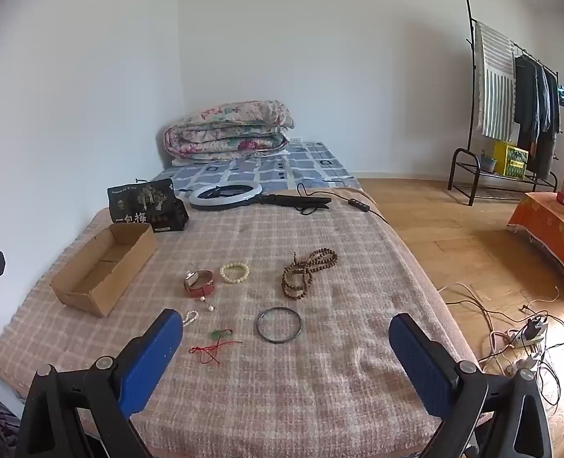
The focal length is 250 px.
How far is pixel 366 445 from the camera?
0.18m

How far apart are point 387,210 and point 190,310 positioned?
131.5 centimetres

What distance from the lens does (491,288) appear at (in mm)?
752

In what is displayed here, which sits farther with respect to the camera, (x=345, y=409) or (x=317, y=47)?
(x=317, y=47)

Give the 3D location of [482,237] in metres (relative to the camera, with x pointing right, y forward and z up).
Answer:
(1.145, 1.085, -0.035)

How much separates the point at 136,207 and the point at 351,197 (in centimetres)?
64.5

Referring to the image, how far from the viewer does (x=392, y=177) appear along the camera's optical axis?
75.59 inches

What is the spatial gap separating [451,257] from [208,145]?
1.38 meters

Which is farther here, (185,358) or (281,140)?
(281,140)

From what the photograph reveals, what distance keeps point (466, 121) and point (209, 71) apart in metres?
2.16

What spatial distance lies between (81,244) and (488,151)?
2.60 m

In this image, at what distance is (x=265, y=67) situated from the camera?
150.0cm

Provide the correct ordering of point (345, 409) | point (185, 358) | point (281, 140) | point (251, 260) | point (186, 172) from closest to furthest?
point (345, 409), point (185, 358), point (251, 260), point (186, 172), point (281, 140)

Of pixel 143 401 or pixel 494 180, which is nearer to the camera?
pixel 143 401

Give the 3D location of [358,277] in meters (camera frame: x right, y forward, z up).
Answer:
(0.142, 0.442, -0.089)

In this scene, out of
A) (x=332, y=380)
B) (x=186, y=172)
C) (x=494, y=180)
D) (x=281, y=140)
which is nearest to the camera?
(x=332, y=380)

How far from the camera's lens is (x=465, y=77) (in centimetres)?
141.4

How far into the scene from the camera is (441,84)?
58.43 inches

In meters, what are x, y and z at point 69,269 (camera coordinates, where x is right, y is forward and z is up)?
(-0.484, 0.410, -0.087)

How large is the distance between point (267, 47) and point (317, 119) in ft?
2.16

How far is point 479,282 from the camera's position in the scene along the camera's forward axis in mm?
798

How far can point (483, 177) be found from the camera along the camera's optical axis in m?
1.71

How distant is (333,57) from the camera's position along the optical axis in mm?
1458
